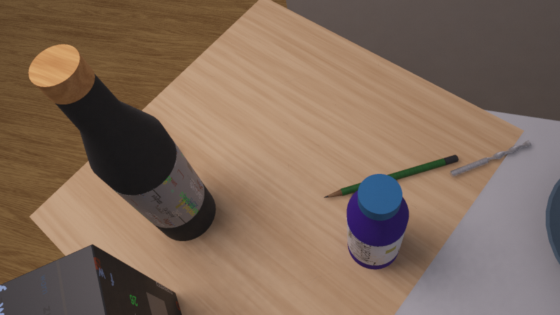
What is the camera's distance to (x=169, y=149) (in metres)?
0.336

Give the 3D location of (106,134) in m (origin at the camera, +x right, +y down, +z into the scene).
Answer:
(-0.112, -0.015, 0.291)

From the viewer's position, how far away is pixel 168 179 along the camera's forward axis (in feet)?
1.131

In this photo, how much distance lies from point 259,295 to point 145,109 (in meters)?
0.257

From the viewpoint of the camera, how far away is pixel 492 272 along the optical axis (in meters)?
0.387

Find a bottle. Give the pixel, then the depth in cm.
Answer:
(376,222), 31.8 cm

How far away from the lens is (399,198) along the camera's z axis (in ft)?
1.003

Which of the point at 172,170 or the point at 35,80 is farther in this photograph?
the point at 172,170

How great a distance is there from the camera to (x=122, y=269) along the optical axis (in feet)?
1.033

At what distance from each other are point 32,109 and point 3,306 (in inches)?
66.07

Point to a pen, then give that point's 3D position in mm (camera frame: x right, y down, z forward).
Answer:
(402,174), at (117, 16, 433)

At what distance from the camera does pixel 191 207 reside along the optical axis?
395 mm

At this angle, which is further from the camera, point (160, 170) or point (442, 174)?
point (442, 174)

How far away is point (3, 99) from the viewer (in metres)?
1.774

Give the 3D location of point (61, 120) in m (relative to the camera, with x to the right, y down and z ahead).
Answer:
(-0.816, -0.139, 1.683)

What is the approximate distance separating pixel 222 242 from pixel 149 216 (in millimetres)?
82

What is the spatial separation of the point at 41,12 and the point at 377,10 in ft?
5.735

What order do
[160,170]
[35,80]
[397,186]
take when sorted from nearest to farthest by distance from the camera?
[35,80], [397,186], [160,170]

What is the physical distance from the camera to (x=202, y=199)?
0.412 meters
